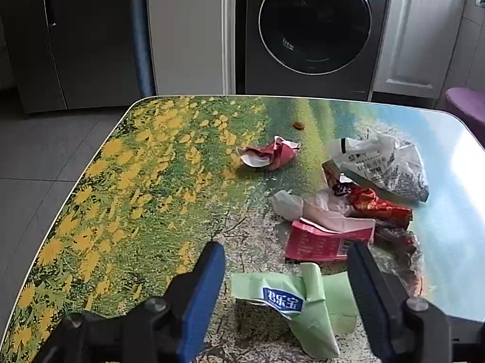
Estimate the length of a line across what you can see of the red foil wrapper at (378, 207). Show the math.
Actual size ≈ 6.5 cm
Endpoints: (346, 198), (412, 217)
Size in the image = √((412 − 346)² + (217 − 198)²) = 69 px
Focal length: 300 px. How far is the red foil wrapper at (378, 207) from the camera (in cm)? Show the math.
Depth = focal length × actual size ÷ size in the image = 300 × 6.5 ÷ 69 = 28.3 cm
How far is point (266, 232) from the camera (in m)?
0.271
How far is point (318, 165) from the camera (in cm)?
35.1
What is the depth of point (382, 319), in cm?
7.2
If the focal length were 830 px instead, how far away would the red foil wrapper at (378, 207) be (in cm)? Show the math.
Depth = focal length × actual size ÷ size in the image = 830 × 6.5 ÷ 69 = 78.2 cm
